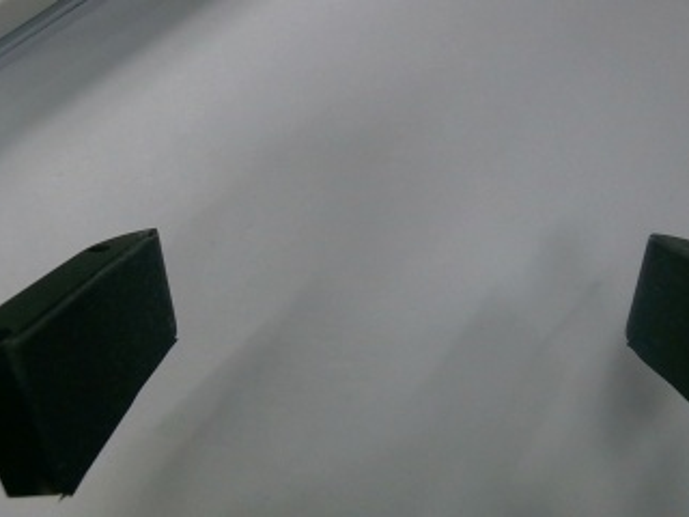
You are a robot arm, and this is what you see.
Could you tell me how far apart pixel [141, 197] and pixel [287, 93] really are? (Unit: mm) Around 57 millimeters.
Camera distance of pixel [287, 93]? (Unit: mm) About 155 millimeters from the camera.
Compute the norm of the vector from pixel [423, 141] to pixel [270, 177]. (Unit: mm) It comes to 47 millimeters.
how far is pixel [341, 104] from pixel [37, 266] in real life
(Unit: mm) It's about 103 millimeters.
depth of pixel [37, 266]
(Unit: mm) Close to 141 millimeters.
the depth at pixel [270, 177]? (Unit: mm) I'd estimate 142 millimeters.
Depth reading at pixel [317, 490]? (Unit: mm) Pixel [317, 490] sits about 106 millimeters away.
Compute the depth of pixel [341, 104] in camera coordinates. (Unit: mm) Around 150 millimeters.
